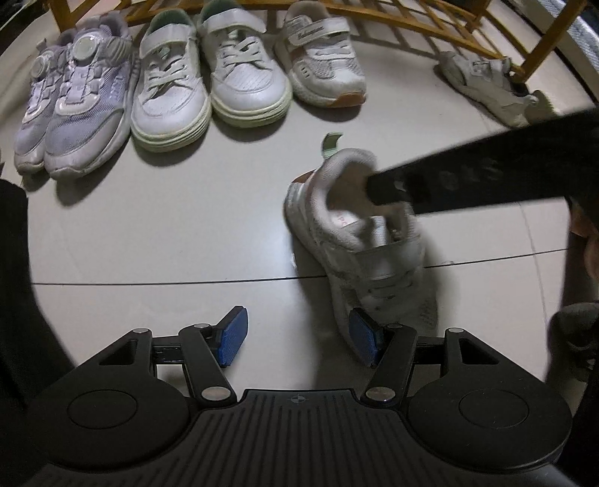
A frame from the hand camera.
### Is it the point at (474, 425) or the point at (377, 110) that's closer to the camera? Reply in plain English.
Looks like the point at (474, 425).

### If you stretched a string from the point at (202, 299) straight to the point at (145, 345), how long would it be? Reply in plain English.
Roughly 4.4 inches.

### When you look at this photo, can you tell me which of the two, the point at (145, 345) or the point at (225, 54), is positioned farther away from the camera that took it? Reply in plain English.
The point at (225, 54), by depth.

